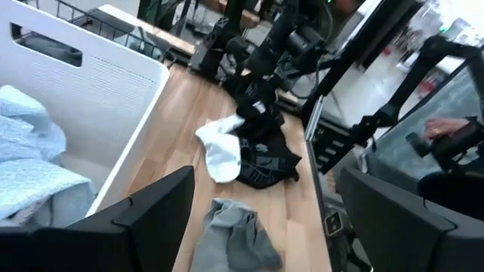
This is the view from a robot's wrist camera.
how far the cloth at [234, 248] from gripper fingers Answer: The cloth at [234, 248] is 0.317 m away.
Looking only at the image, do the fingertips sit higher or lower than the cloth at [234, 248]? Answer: In the image, the fingertips appear higher than the cloth at [234, 248].
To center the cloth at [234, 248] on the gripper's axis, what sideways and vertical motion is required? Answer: Go 0.025 m to the left and 0.241 m down.
